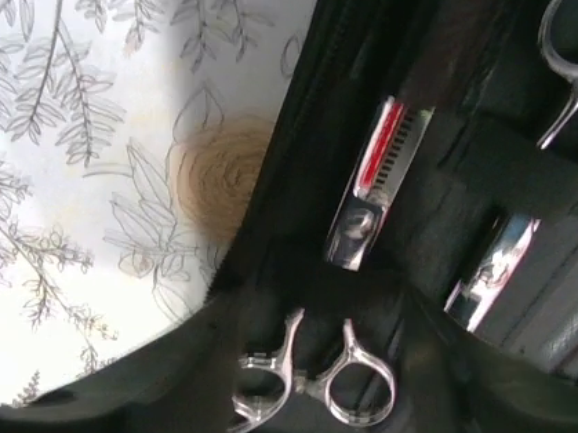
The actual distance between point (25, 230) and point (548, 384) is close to 0.132m.
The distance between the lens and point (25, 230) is 0.149m.
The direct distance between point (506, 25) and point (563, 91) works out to 0.021m.
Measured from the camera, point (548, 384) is 0.077m away.
